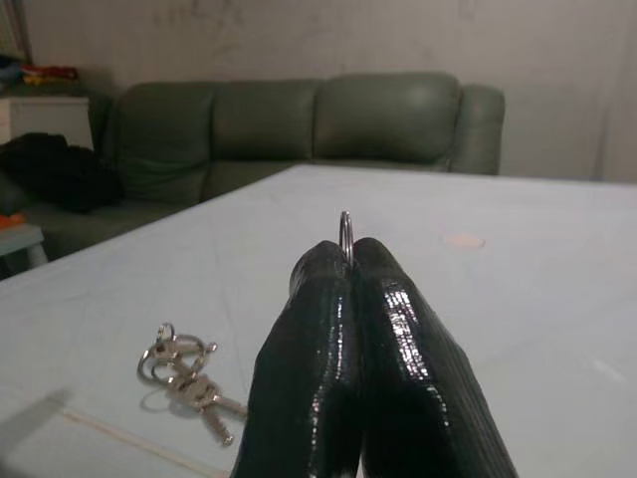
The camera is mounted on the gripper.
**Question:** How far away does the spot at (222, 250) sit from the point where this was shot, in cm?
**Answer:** I'd say 43.4cm.

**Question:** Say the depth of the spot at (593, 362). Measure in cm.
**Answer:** 25.3cm from the camera.

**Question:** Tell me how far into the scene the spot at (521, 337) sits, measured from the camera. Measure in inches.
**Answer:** Somewhere near 11.0in.

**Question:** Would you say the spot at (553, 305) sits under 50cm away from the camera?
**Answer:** Yes

